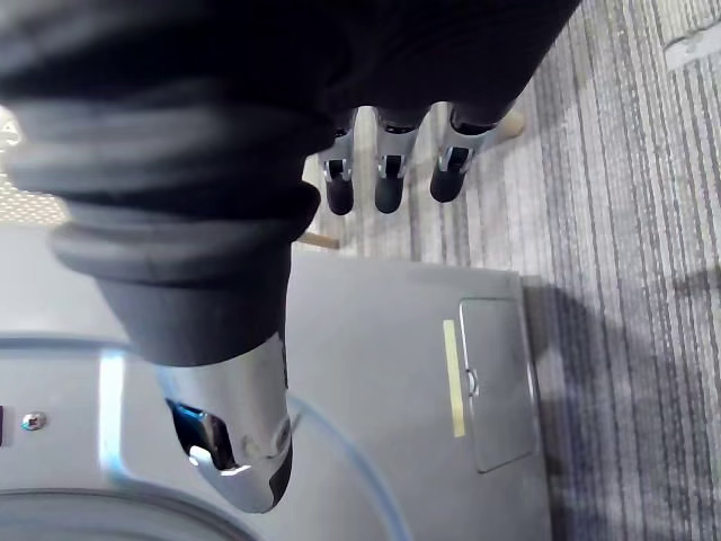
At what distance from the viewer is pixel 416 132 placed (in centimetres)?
14.3

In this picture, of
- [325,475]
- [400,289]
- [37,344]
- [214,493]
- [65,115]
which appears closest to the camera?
[65,115]

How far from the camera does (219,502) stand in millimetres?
178

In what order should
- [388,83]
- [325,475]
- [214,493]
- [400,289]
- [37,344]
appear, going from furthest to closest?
1. [400,289]
2. [325,475]
3. [214,493]
4. [37,344]
5. [388,83]

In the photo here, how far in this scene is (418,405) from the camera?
0.269 meters

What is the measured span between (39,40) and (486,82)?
81 mm

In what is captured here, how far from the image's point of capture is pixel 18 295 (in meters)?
0.148

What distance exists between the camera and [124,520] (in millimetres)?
155

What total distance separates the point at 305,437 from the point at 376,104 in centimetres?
19.5

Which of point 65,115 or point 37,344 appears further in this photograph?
point 37,344

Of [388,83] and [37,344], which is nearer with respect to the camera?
[388,83]

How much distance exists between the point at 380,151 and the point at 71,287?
0.521ft

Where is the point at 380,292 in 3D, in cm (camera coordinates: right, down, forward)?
(2.2, 0.8, 26.7)

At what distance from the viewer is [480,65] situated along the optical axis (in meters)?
0.071

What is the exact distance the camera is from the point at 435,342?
293 mm

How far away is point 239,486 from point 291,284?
16.3 cm

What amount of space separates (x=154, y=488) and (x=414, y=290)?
0.215m

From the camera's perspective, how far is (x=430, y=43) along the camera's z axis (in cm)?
6.0

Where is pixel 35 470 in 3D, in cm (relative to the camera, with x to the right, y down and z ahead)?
(-13.5, 8.0, 14.1)

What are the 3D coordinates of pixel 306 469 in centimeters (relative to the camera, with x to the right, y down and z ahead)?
(-2.8, 11.4, 20.7)

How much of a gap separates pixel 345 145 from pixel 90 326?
143 millimetres

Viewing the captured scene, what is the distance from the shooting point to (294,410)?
0.210 m

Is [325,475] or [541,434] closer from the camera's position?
[325,475]
